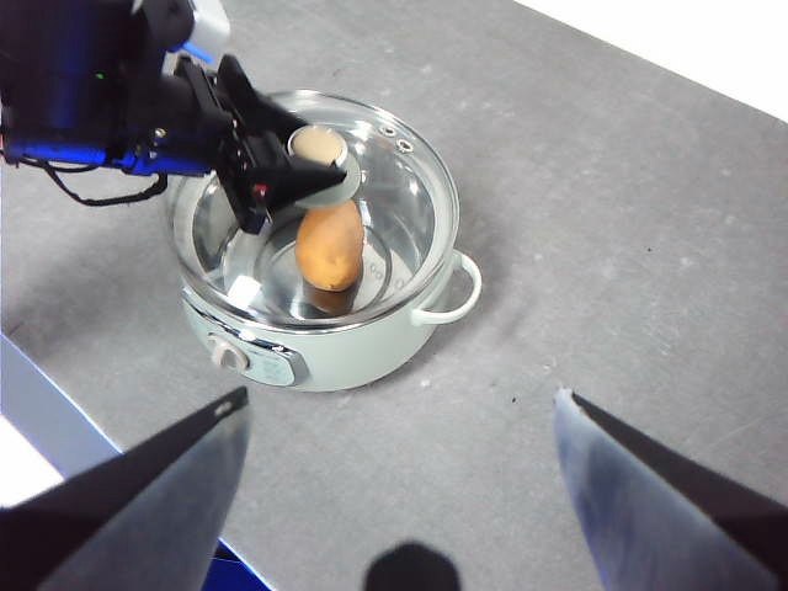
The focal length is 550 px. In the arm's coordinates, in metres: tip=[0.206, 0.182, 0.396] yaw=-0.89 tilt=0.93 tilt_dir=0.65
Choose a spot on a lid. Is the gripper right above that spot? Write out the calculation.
Lid: pixel (371, 185)
Spot straight below the gripper: (375, 574)
Offset right in the picture ≈ -0.018 m
Offset up in the picture ≈ 0.319 m
Picture right, in the arm's axes = (cos(yaw), sin(yaw)) = (cos(-0.89), sin(-0.89)) = (0.629, -0.777)
Picture up, in the arm's axes = (-sin(yaw), cos(yaw)) = (0.777, 0.629)
Move = offset right × picture right + offset up × picture up = -0.018 × (0.629, -0.777) + 0.319 × (0.777, 0.629) = (0.237, 0.215) m
Goal = tip + move = (0.206, 0.182) + (0.237, 0.215) = (0.443, 0.397) m
Length of the move = √(0.237² + 0.215²) = 0.320 m
Lined up (within 0.02 m)? 0.320 ≥ 0.02, so no
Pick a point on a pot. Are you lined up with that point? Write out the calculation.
Pot: pixel (371, 351)
Spot straight below the gripper: (375, 574)
Offset right in the picture ≈ -0.011 m
Offset up in the picture ≈ 0.153 m
Picture right, in the arm's axes = (cos(yaw), sin(yaw)) = (cos(-0.89), sin(-0.89)) = (0.629, -0.777)
Picture up, in the arm's axes = (-sin(yaw), cos(yaw)) = (0.777, 0.629)
Move = offset right × picture right + offset up × picture up = -0.011 × (0.629, -0.777) + 0.153 × (0.777, 0.629) = (0.112, 0.105) m
Goal = tip + move = (0.206, 0.182) + (0.112, 0.105) = (0.318, 0.287) m
Length of the move = √(0.112² + 0.105²) = 0.154 m
Lined up (within 0.02 m)? 0.154 ≥ 0.02, so no
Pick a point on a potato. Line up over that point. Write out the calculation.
Potato: pixel (330, 246)
Spot straight below the gripper: (375, 574)
Offset right in the picture ≈ -0.051 m
Offset up in the picture ≈ 0.250 m
Picture right, in the arm's axes = (cos(yaw), sin(yaw)) = (cos(-0.89), sin(-0.89)) = (0.629, -0.777)
Picture up, in the arm's axes = (-sin(yaw), cos(yaw)) = (0.777, 0.629)
Move = offset right × picture right + offset up × picture up = -0.051 × (0.629, -0.777) + 0.250 × (0.777, 0.629) = (0.162, 0.197) m
Goal = tip + move = (0.206, 0.182) + (0.162, 0.197) = (0.368, 0.379) m
Length of the move = √(0.162² + 0.197²) = 0.255 m
Lined up to begin with (within 0.02 m)? 0.255 ≥ 0.02, so no
